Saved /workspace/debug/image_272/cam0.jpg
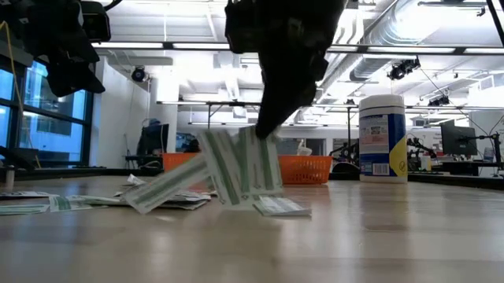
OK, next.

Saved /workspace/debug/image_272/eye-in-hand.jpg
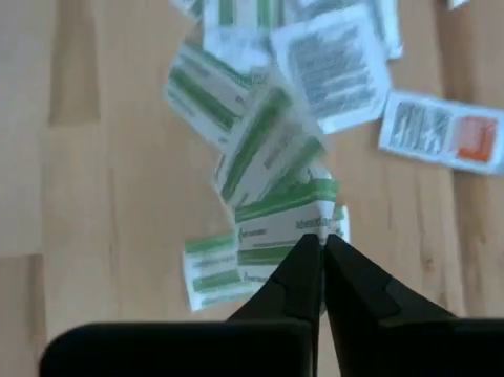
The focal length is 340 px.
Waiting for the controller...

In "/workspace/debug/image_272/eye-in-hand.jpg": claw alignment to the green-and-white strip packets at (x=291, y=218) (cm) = 1.0 left; 0.2 up
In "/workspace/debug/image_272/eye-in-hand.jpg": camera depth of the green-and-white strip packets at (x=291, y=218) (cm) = 12.3
